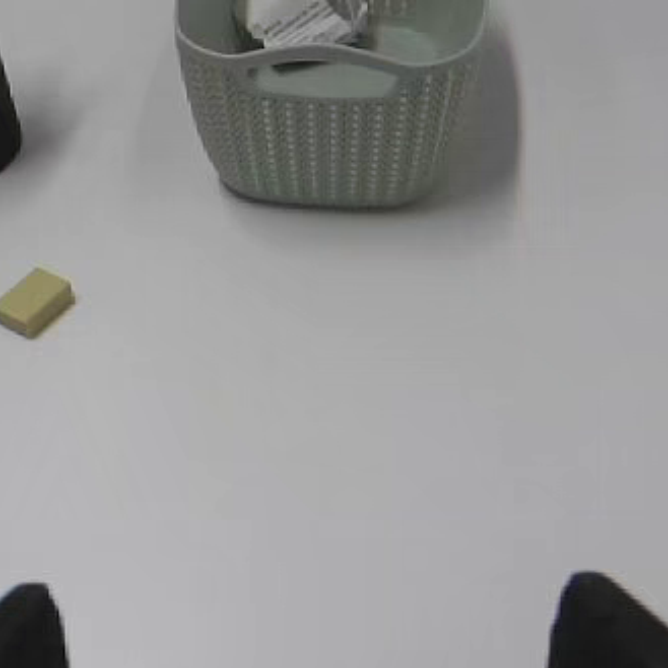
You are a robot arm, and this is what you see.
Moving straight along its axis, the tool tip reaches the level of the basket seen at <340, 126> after 390 millimetres.
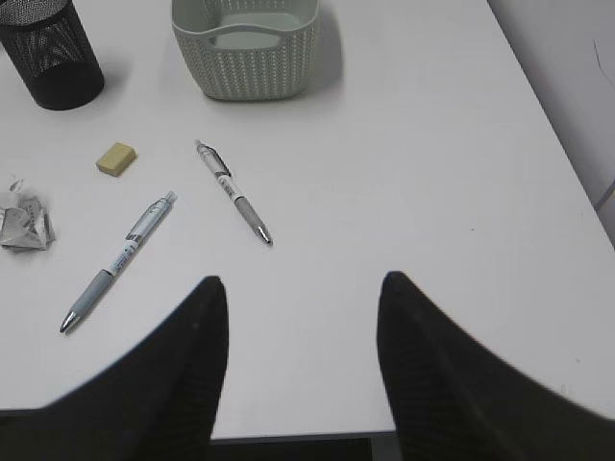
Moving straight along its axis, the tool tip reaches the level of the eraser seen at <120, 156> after 341 millimetres.
